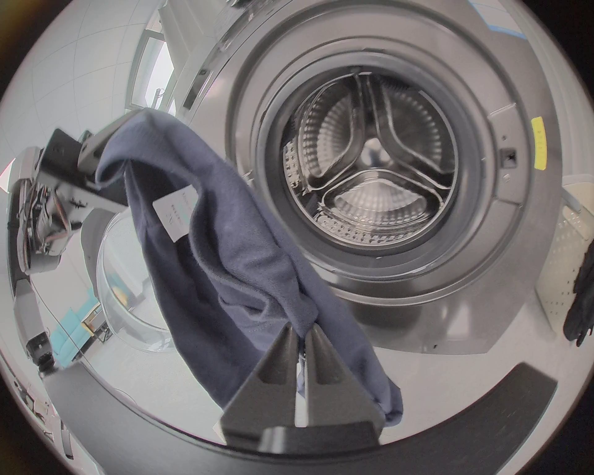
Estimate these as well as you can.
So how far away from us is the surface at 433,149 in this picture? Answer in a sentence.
The surface at 433,149 is at a depth of 30.1 centimetres.
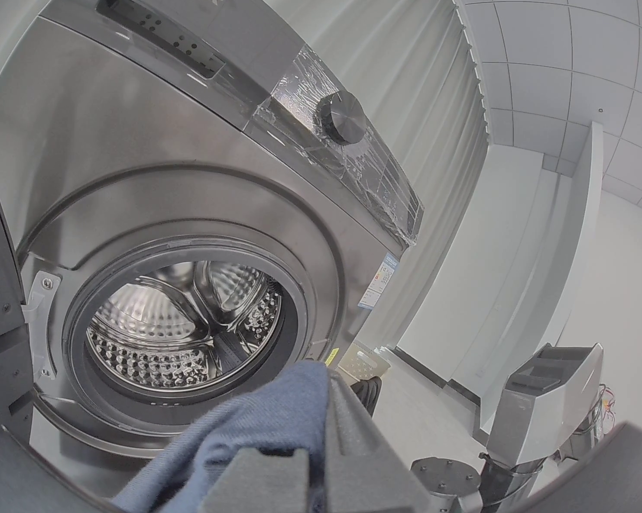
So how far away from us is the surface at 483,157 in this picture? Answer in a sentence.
The surface at 483,157 is at a depth of 227.6 centimetres.
